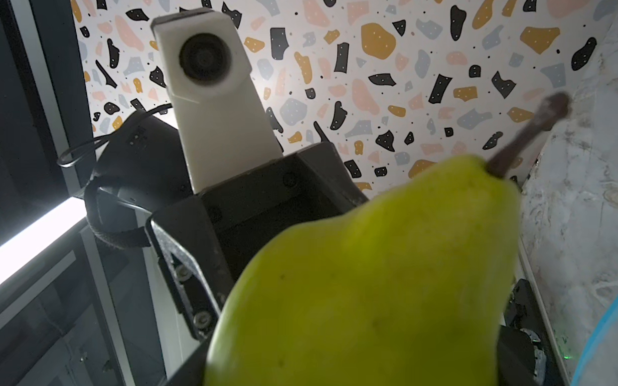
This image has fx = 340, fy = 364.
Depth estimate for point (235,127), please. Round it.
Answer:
16 cm
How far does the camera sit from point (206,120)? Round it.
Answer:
16 cm
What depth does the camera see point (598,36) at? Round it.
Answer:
44 cm
